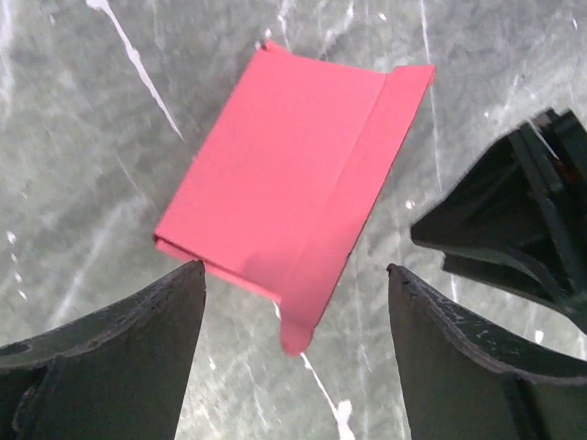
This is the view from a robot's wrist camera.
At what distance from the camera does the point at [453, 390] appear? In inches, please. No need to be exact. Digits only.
3
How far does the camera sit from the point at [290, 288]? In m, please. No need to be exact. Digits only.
0.19
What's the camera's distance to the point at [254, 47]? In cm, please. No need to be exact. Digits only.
27
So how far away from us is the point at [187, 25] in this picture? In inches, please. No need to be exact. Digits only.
10
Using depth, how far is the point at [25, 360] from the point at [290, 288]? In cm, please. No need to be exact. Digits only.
12
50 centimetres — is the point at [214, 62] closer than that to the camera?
Yes.
